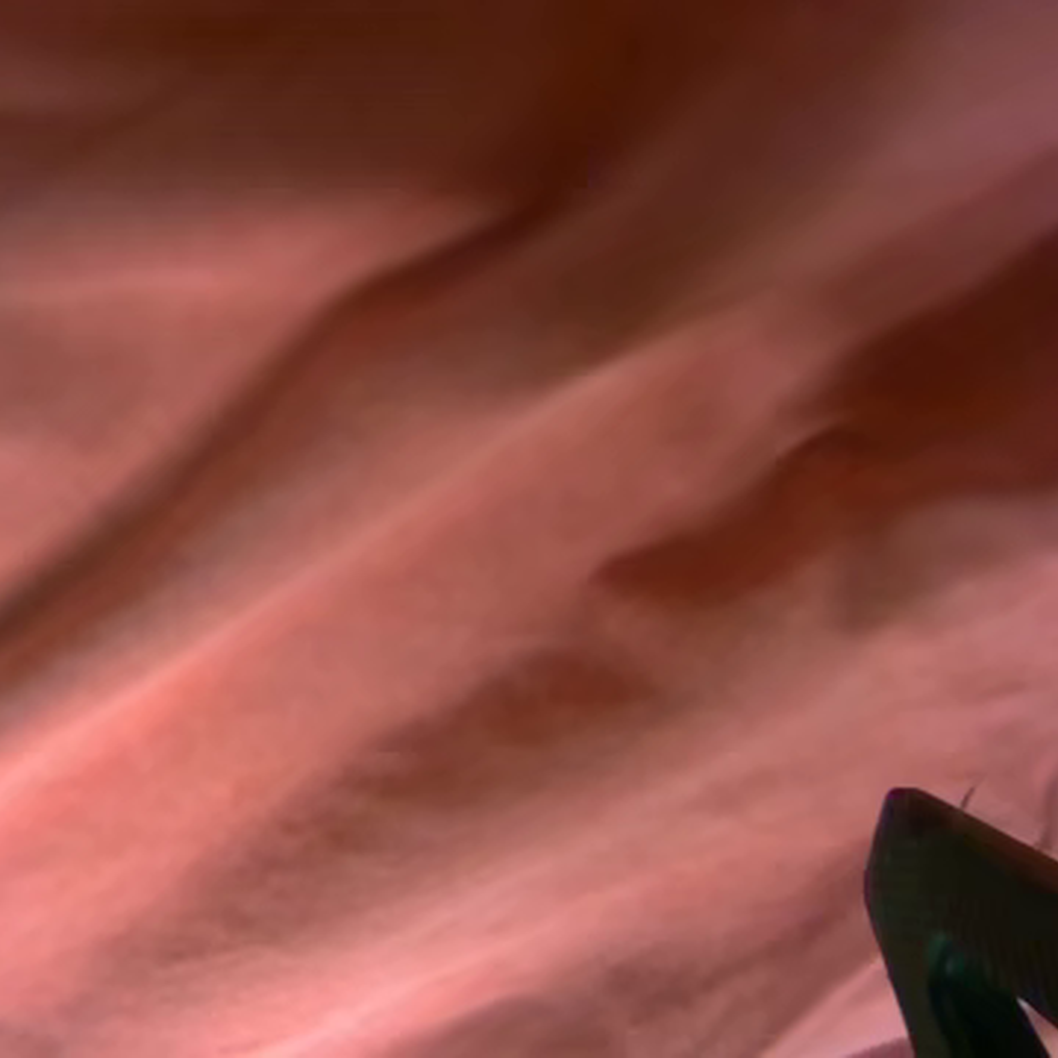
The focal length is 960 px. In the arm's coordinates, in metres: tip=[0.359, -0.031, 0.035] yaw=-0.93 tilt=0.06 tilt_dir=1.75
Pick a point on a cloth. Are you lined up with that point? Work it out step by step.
Cloth: at (395, 454)
Spot straight below the gripper: (408, 639)
Gap right in the picture ≈ -0.001 m
Gap up in the picture ≈ 0.028 m
Picture right, in the arm's axes = (cos(yaw), sin(yaw)) = (cos(-0.93), sin(-0.93)) = (0.598, -0.802)
Picture up, in the arm's axes = (-sin(yaw), cos(yaw)) = (0.802, 0.598)
Move = gap right · picture right + gap up · picture up = -0.001 · (0.598, -0.802) + 0.028 · (0.802, 0.598) = (0.022, 0.018) m
Goal = tip + move = (0.359, -0.031) + (0.022, 0.018) = (0.381, -0.013) m
Distance to move = √(0.022² + 0.018²) = 0.028 m
Lined up (within 0.02 m)? 0.028 ≥ 0.02, so no
